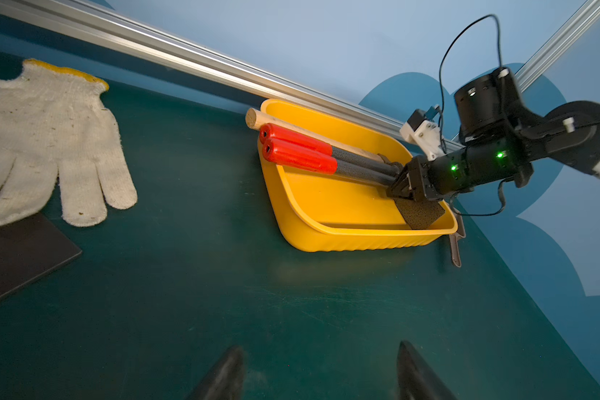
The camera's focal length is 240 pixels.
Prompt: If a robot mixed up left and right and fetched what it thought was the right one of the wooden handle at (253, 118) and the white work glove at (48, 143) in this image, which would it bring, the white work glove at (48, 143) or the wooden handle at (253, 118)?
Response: The white work glove

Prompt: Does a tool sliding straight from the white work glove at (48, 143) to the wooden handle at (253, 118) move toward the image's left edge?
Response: No

